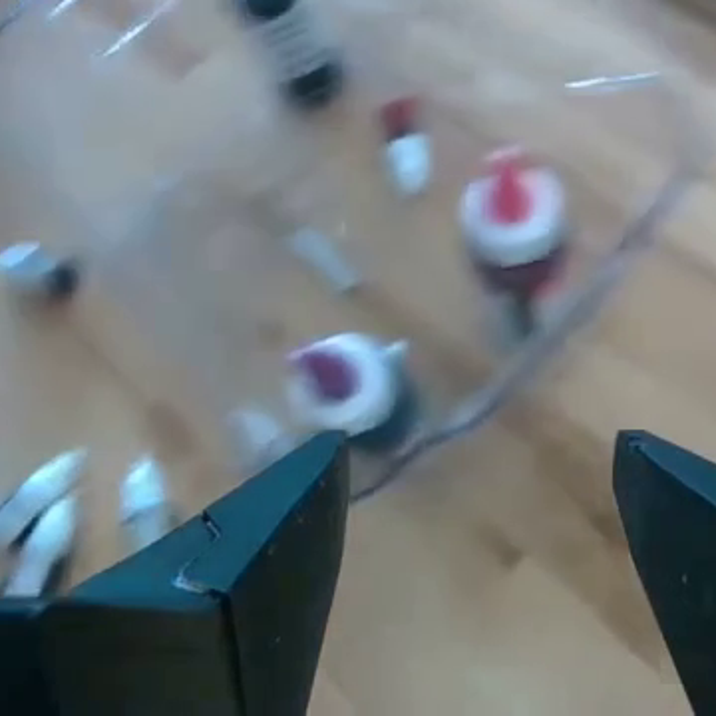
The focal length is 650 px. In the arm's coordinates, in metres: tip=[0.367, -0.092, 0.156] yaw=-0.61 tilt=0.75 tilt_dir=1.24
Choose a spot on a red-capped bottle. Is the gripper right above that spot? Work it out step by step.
Red-capped bottle: pixel (510, 215)
Going straight down, the gripper lands at: (564, 541)
Offset right in the image ≈ -0.002 m
Offset up in the image ≈ 0.080 m
Image right, in the arm's axes = (cos(yaw), sin(yaw)) = (cos(-0.61), sin(-0.61)) = (0.820, -0.573)
Image up, in the arm's axes = (-sin(yaw), cos(yaw)) = (0.573, 0.820)
Move = offset right * image right + offset up * image up = -0.002 * (0.820, -0.573) + 0.080 * (0.573, 0.820) = (0.044, 0.067) m
Target = tip + move = (0.367, -0.092) + (0.044, 0.067) = (0.411, -0.025) m
Length of the move = sqrt(0.044^2 + 0.067^2) = 0.080 m
Lined up (within 0.02 m)? 0.080 >= 0.02, so no
